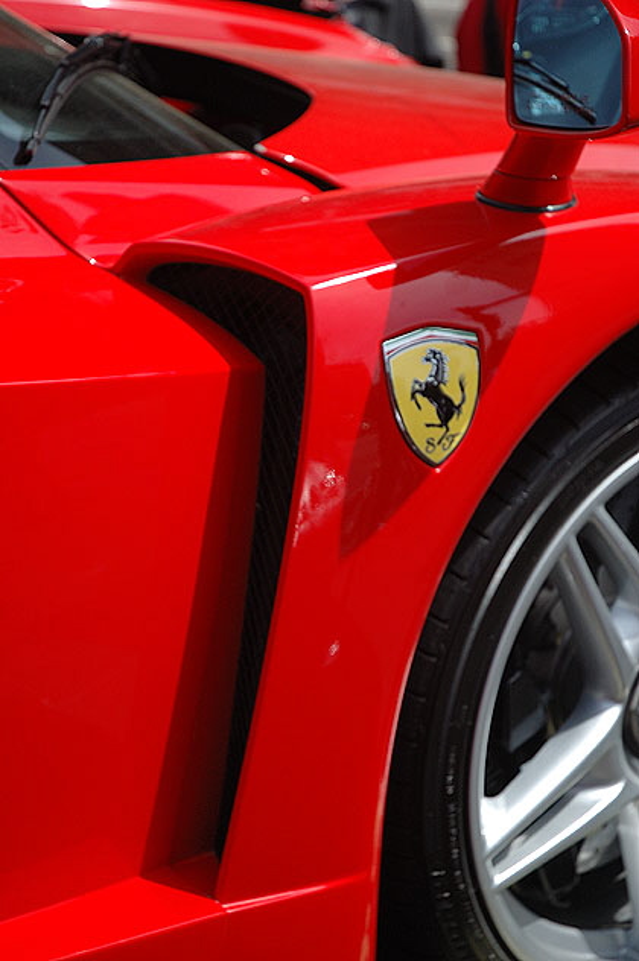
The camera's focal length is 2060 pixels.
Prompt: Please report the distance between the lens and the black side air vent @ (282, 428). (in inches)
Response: 72.0 in

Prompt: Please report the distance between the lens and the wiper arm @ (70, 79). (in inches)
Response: 90.7 in

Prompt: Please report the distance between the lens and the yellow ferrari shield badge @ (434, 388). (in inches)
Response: 72.4 in

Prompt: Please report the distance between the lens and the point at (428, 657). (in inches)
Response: 76.2 in

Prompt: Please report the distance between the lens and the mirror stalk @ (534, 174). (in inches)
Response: 75.9 in

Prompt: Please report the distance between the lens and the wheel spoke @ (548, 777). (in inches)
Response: 83.8 in

